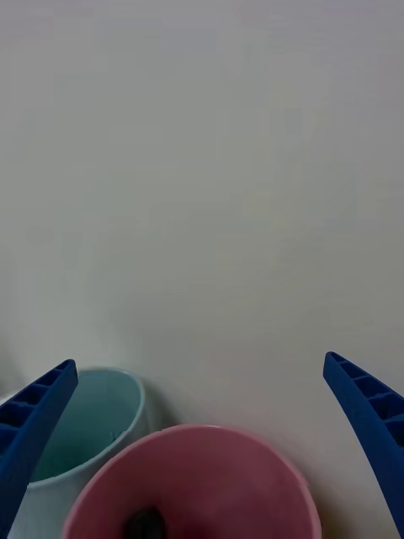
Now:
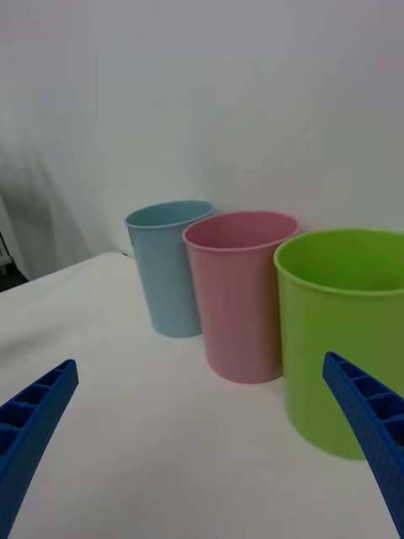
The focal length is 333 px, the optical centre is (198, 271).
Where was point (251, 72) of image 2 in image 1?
[191, 194]
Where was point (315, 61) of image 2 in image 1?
[319, 191]
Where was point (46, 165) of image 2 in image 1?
out of view
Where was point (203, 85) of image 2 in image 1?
[115, 204]
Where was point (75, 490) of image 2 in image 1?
out of view
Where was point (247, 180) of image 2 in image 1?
[199, 360]
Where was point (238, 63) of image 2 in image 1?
[168, 178]
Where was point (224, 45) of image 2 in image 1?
[142, 147]
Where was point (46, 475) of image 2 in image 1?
out of view
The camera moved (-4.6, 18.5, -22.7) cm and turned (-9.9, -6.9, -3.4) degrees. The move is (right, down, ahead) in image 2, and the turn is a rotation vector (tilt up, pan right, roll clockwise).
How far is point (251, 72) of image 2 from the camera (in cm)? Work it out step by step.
Same point in image 1: (191, 194)
Lens distortion: too large to triangulate
Depth ≈ 47.5 cm
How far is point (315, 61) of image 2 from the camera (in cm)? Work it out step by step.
Same point in image 1: (319, 191)
Lens distortion: too large to triangulate
Depth ≈ 40.2 cm
